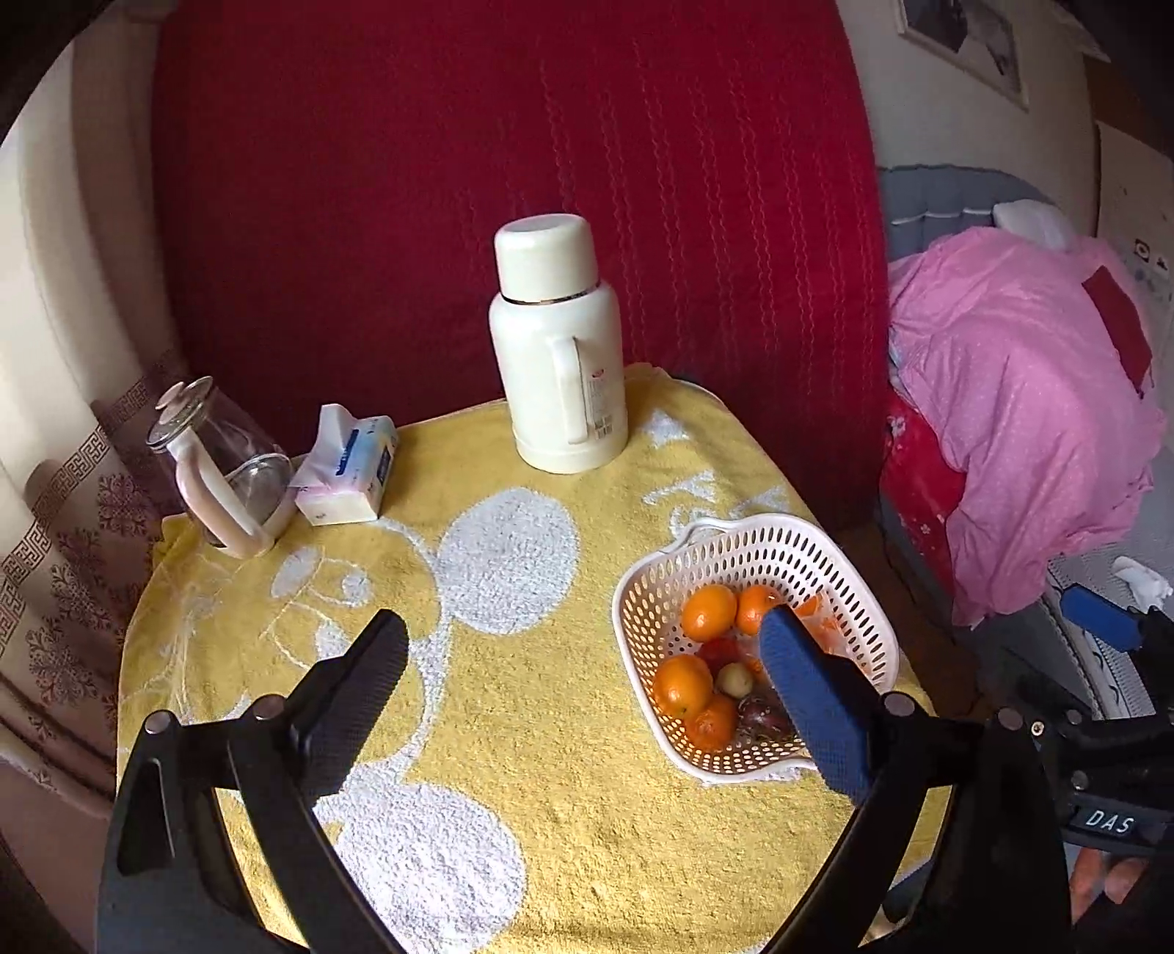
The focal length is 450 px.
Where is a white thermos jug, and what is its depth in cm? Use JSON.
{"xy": [552, 316], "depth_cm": 35.6}
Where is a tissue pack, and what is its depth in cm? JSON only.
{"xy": [340, 481], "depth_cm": 42.2}
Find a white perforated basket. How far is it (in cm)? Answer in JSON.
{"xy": [784, 551], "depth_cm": 31.6}
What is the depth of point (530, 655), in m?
0.33
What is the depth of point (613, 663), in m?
0.32
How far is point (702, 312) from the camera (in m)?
0.88
